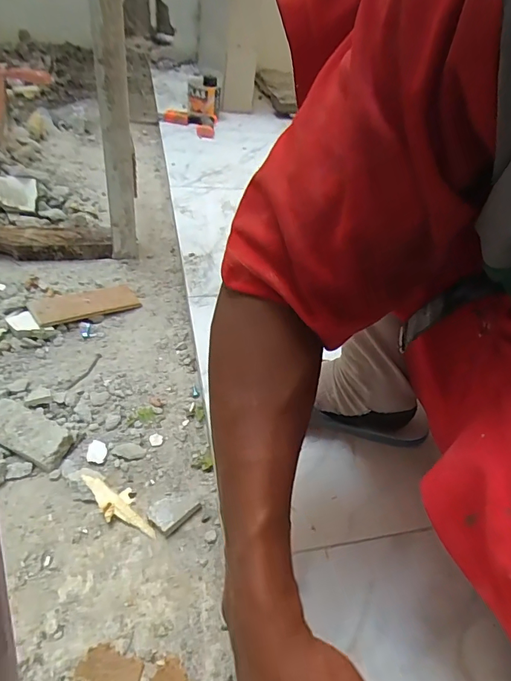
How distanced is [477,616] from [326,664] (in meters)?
0.250

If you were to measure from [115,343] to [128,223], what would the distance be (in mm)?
220

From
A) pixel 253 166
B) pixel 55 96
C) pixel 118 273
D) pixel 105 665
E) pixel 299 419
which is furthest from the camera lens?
pixel 55 96

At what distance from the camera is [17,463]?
45.9 cm

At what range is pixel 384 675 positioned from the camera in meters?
0.354

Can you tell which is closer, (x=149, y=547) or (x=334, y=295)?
(x=334, y=295)

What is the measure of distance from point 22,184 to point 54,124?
1.398 ft

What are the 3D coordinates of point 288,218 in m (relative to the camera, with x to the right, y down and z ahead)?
(0.018, -0.066, 0.233)

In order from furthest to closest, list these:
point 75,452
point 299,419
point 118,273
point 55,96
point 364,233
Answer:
1. point 55,96
2. point 118,273
3. point 75,452
4. point 299,419
5. point 364,233

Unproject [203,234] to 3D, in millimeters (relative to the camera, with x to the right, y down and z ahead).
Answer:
(-96, -198, 809)

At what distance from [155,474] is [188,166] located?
30.29 inches

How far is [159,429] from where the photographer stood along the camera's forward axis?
51.9cm

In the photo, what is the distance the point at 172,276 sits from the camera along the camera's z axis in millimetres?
739

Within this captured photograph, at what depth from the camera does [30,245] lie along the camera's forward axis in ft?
2.329

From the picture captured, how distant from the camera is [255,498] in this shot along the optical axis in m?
0.240

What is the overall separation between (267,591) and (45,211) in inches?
30.94

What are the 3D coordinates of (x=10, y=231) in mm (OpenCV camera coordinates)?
(-410, -183, 726)

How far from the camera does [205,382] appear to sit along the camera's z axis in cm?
55.6

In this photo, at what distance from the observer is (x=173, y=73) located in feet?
5.218

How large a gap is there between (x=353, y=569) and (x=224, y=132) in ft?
3.768

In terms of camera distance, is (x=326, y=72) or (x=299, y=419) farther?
(x=299, y=419)

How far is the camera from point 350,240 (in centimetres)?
22.2

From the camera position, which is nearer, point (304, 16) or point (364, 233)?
point (364, 233)
